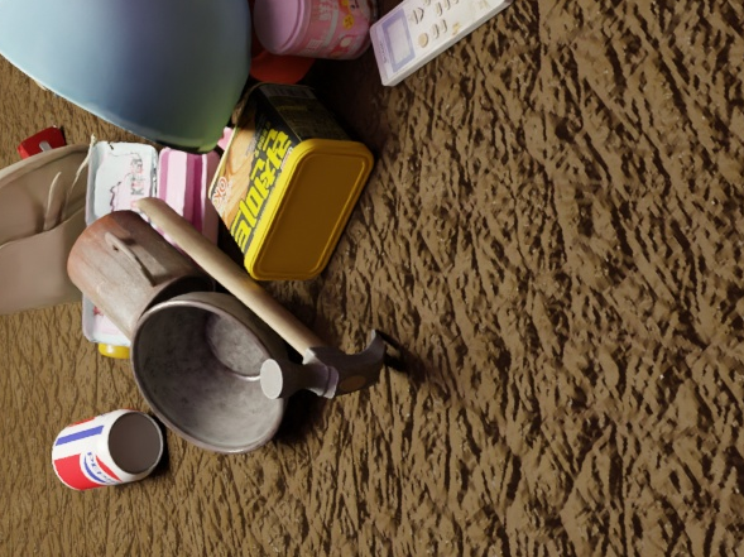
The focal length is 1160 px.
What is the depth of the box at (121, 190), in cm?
112.4
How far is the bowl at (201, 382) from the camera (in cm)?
97.7
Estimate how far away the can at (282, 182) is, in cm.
93.7
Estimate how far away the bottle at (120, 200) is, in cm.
117.9
